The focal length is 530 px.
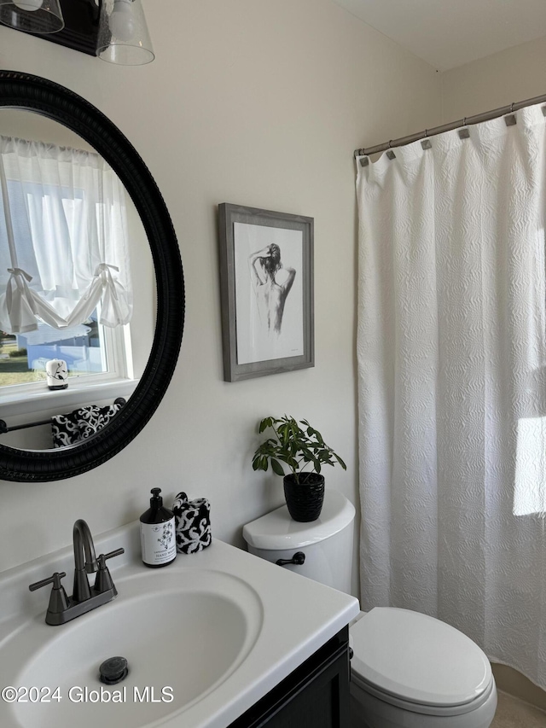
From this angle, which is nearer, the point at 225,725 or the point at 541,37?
the point at 225,725

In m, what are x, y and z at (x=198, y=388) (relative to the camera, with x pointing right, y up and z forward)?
(-0.20, -0.07, 1.44)

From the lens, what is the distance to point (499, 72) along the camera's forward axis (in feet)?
7.02

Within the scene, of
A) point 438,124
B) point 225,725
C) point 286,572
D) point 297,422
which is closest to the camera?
point 225,725

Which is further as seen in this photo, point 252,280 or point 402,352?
point 402,352

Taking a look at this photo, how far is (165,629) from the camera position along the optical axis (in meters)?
1.14

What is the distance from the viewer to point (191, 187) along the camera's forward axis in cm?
138

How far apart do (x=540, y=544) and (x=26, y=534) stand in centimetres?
150

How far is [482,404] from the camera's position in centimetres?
174

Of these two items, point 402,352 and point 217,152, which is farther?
point 402,352

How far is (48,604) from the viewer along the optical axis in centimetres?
112

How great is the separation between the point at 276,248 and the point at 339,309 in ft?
1.36

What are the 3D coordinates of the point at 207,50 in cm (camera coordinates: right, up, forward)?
(-17, 82, 140)

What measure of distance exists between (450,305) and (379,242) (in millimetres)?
354

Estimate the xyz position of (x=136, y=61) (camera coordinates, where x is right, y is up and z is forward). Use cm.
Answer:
(-28, 62, 108)

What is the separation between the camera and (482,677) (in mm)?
1342

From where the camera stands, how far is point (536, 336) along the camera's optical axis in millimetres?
1626

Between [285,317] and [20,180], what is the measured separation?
0.84m

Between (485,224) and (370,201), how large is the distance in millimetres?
421

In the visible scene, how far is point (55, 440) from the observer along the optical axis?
113 cm

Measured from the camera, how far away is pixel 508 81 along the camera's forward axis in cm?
212

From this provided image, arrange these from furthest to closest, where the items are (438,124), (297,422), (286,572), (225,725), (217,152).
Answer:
(438,124)
(297,422)
(217,152)
(286,572)
(225,725)

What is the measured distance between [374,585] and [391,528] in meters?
0.24
